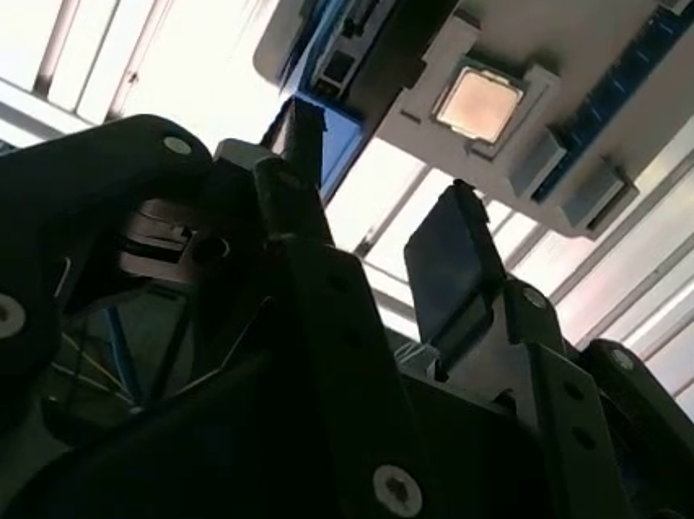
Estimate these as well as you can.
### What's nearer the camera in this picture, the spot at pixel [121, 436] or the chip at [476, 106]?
The spot at pixel [121, 436]

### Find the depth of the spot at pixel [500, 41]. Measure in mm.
303 millimetres

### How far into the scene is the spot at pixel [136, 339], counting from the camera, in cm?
155.3 centimetres

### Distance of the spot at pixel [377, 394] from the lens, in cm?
7.9 centimetres

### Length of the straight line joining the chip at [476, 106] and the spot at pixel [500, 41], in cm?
3.3 centimetres

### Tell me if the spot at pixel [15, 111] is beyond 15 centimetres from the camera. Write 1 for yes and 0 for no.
1

